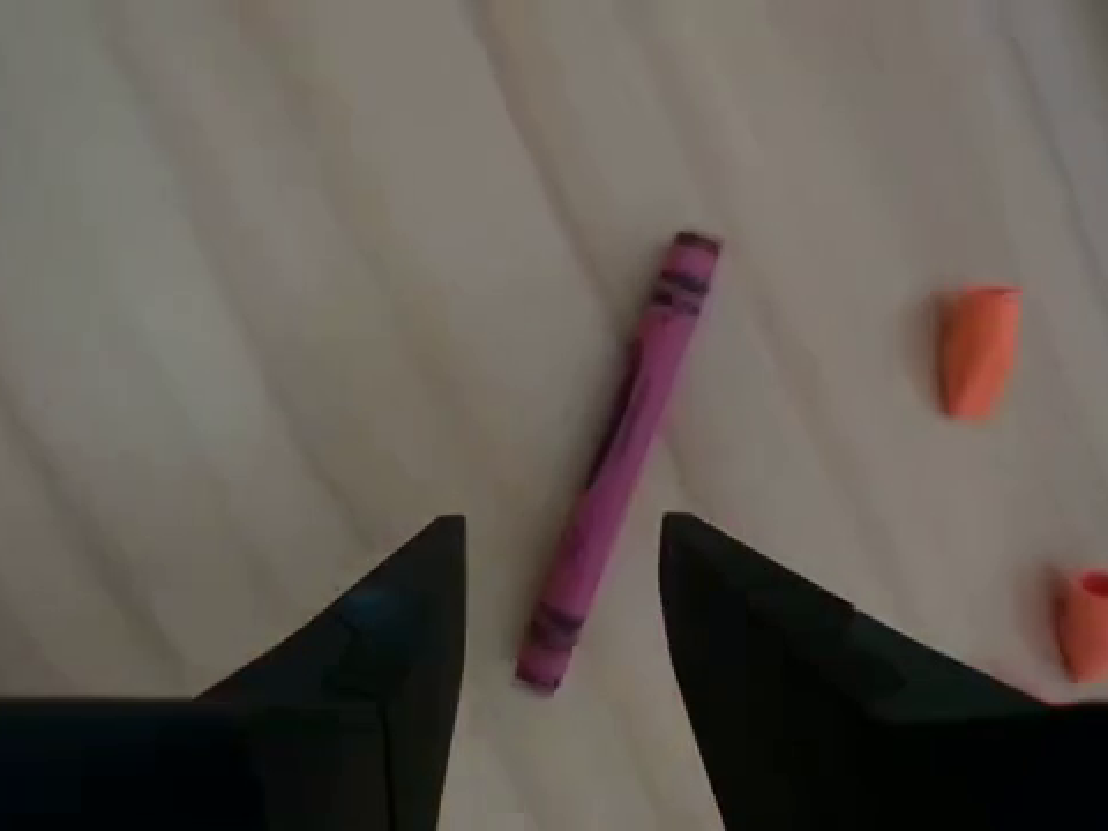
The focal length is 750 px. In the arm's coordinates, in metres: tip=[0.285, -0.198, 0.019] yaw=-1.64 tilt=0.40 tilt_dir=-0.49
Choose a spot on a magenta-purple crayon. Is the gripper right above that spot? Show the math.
Magenta-purple crayon: pixel (622, 490)
Where the gripper would land: (533, 525)
Error right in the picture ≈ 0.015 m
Error up in the picture ≈ 0.006 m
Picture right, in the arm's axes = (cos(yaw), sin(yaw)) = (cos(-1.64), sin(-1.64)) = (-0.069, -0.998)
Picture up, in the arm's axes = (-sin(yaw), cos(yaw)) = (0.998, -0.069)
Move = error right * picture right + error up * picture up = 0.015 * (-0.069, -0.998) + 0.006 * (0.998, -0.069) = (0.005, -0.015) m
New position = tip + move = (0.285, -0.198) + (0.005, -0.015) = (0.290, -0.213) m
Length of the move = sqrt(0.005^2 + (-0.015)^2) = 0.016 m
Lined up (within 0.02 m)? 0.016 < 0.02, so yes
